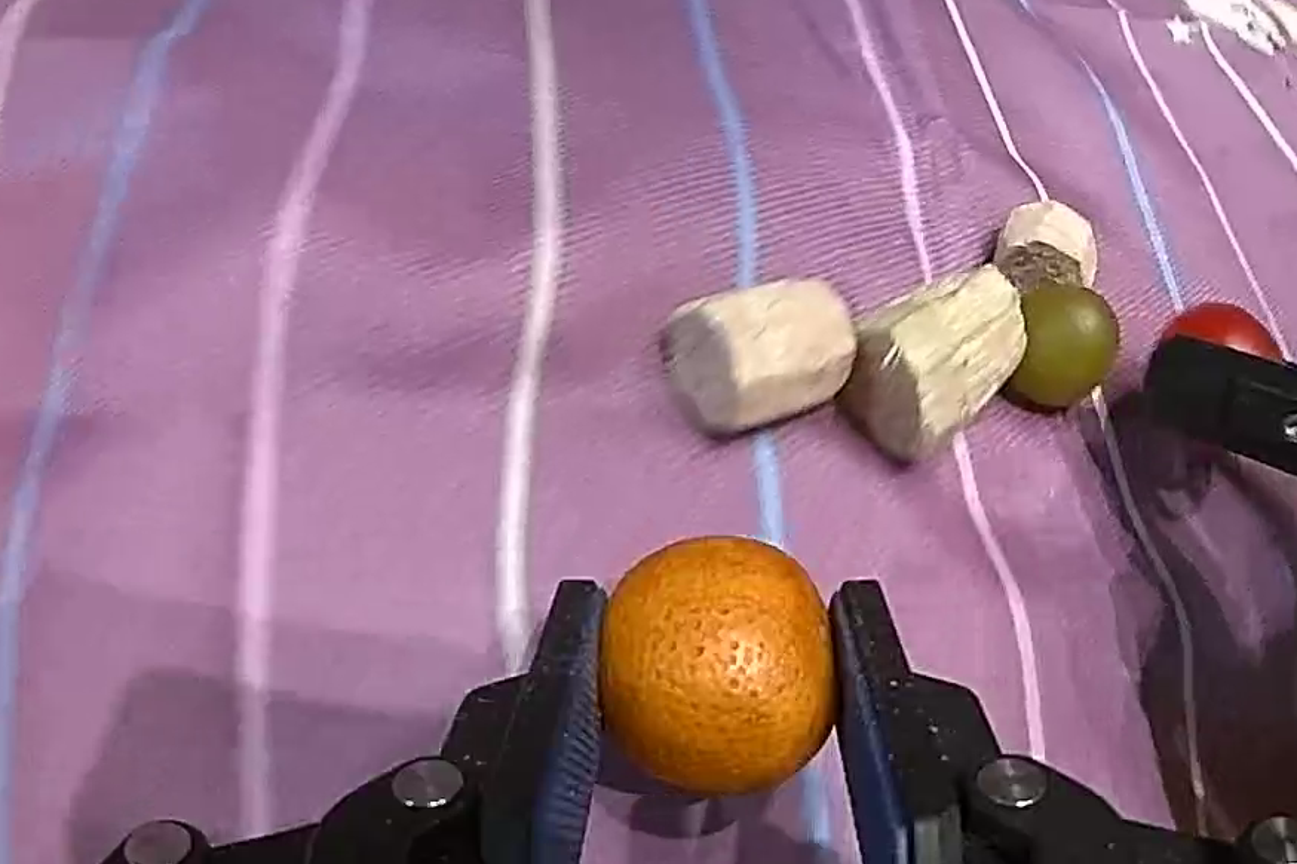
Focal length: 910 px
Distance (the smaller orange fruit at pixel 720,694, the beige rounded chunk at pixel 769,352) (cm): 6.6
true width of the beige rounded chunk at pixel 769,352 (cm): 2.3
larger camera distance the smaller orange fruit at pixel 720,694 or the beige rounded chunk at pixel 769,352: beige rounded chunk
